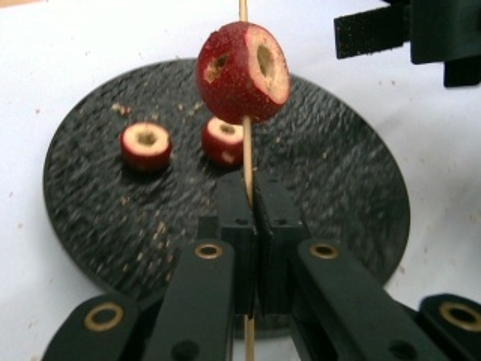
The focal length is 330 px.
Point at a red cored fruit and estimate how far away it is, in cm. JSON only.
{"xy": [242, 80], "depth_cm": 8.0}
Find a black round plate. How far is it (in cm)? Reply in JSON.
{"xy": [125, 214], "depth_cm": 16.9}
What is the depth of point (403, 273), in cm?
18.1
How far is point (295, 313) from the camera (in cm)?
7.4
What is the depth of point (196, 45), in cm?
31.8
